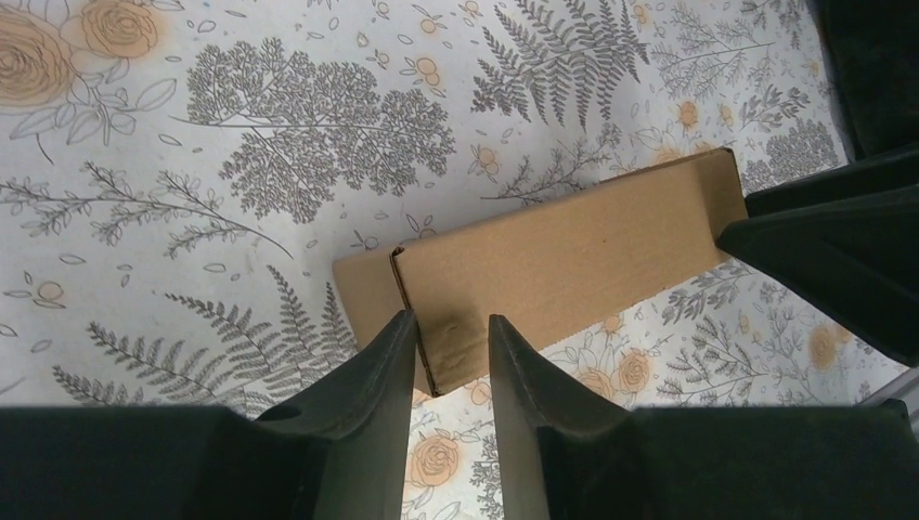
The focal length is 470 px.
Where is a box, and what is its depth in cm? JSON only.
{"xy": [556, 264], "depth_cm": 17.3}
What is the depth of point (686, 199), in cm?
20.6
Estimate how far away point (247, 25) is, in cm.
22.1
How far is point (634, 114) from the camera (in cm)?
32.6
